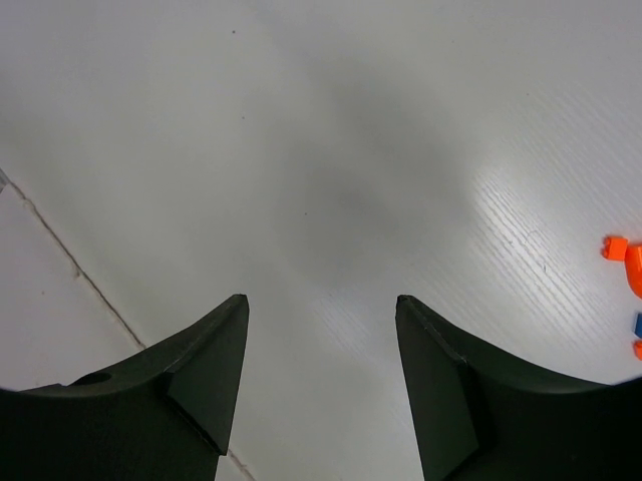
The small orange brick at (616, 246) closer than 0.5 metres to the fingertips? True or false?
True
